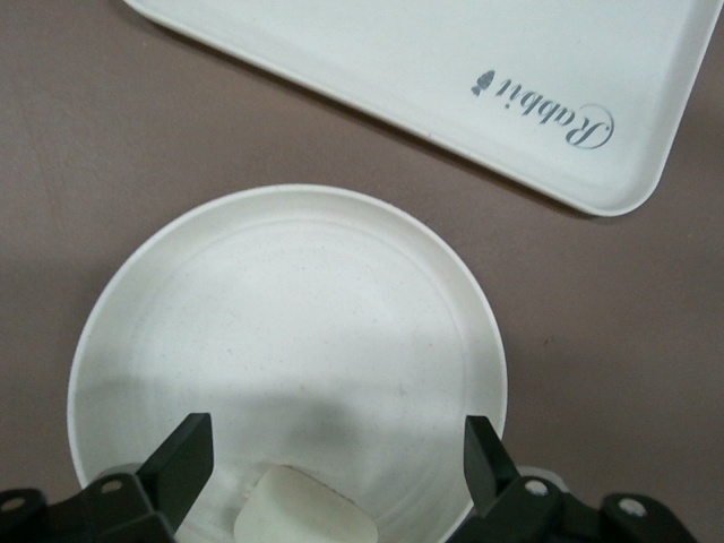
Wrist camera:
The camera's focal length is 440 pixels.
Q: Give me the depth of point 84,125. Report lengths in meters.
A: I'd say 0.198 m.
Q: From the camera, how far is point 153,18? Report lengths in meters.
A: Maybe 0.197 m.
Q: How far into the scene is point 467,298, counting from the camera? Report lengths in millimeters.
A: The camera is 218 mm from point 467,298.
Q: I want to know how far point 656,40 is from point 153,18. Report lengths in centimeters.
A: About 27.2 cm, straight-line.
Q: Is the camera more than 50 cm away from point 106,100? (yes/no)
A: no
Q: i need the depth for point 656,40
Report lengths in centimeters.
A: 25.2 cm, roughly.
